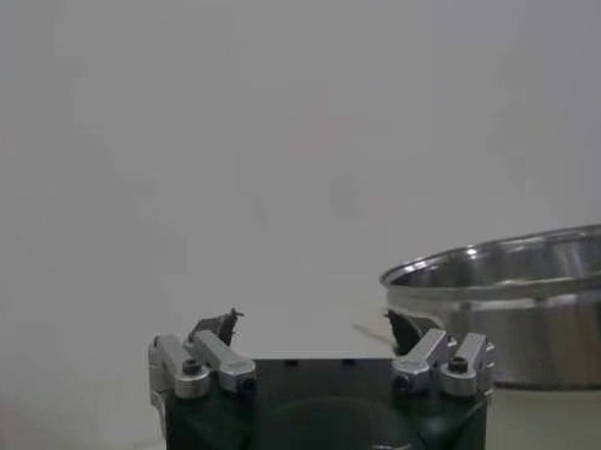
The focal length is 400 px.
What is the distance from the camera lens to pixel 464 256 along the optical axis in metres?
0.518

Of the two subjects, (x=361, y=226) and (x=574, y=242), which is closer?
(x=574, y=242)

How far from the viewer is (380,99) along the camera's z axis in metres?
0.697

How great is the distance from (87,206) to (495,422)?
0.614m

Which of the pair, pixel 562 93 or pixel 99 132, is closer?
pixel 99 132

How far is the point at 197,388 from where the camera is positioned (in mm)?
150

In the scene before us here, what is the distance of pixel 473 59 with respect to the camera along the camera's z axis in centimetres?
72.4

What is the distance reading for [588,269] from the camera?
0.470 metres

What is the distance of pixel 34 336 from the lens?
0.635 meters

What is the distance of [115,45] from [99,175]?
0.667 ft

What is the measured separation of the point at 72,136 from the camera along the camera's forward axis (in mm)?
620

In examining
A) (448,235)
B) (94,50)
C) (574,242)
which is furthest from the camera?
(448,235)

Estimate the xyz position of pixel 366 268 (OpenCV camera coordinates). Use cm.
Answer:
(11.5, 7.6, 70.6)

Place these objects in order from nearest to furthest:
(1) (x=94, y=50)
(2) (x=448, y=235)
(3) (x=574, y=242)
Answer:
(3) (x=574, y=242), (1) (x=94, y=50), (2) (x=448, y=235)

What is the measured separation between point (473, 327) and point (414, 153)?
18.34 inches

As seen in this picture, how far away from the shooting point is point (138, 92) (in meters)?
0.630

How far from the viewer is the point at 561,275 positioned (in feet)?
1.594

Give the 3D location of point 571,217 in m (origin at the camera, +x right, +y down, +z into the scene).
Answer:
(0.516, -0.015, 0.773)

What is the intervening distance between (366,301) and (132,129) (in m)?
0.484

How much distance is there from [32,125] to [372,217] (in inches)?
22.29

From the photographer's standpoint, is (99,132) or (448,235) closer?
(99,132)

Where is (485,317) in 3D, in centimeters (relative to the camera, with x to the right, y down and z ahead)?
(13.4, 6.7, 29.3)

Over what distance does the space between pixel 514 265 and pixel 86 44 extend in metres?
0.692
